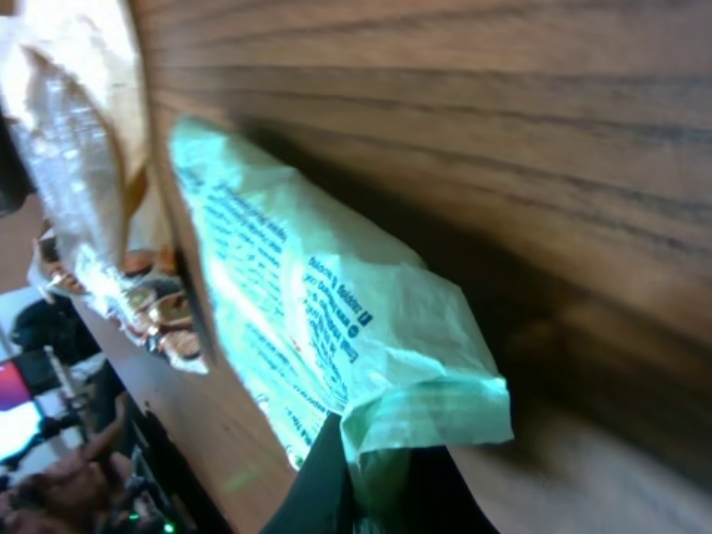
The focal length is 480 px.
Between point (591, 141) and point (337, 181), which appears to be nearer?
point (591, 141)

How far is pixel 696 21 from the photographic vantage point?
0.051 metres

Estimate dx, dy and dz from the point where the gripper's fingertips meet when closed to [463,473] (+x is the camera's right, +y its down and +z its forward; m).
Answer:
(0.019, 0.017, 0.023)

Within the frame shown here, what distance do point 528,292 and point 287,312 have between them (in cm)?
4.9

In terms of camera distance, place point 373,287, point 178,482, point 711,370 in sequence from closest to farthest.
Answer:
point 711,370, point 373,287, point 178,482

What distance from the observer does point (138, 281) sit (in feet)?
0.751

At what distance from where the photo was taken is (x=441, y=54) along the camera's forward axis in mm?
80

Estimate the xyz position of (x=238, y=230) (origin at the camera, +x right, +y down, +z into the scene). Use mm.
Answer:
(-28, -9, 118)

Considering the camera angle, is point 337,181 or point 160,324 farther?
point 160,324

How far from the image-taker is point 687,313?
6.2 centimetres

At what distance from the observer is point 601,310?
73mm

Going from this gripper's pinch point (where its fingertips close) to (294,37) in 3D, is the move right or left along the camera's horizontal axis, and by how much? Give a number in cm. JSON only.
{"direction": "left", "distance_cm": 2.2}

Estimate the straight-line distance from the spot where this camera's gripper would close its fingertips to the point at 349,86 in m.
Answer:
0.073

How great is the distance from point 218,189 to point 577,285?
8.9cm

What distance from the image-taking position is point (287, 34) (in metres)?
0.112

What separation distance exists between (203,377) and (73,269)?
0.093 m

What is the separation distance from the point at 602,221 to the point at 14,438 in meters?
3.430

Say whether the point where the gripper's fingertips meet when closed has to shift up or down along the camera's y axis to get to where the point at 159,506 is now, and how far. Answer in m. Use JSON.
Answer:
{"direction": "down", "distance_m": 0.184}

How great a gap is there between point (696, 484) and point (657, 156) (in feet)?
0.167

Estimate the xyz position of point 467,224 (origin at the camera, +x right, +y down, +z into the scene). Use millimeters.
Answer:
(21, -8, 89)

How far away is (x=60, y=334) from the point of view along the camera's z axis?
144.62 inches

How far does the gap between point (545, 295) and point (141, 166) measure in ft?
0.621

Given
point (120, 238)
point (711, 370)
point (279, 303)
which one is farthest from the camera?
point (120, 238)

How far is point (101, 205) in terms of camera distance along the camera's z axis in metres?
0.215

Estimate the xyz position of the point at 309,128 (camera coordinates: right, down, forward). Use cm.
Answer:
(-1.1, -3.4, 11.8)

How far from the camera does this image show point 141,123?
0.663 ft

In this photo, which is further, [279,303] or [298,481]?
[279,303]
